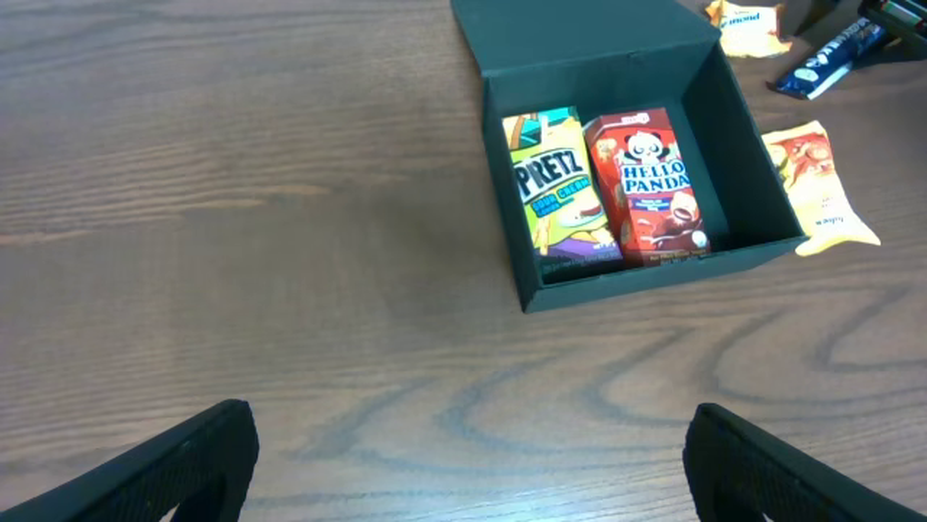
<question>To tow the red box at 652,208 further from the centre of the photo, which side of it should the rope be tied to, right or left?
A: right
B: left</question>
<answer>A</answer>
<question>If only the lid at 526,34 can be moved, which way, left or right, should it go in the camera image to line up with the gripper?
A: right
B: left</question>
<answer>B</answer>
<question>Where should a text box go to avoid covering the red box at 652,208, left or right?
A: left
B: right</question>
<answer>A</answer>
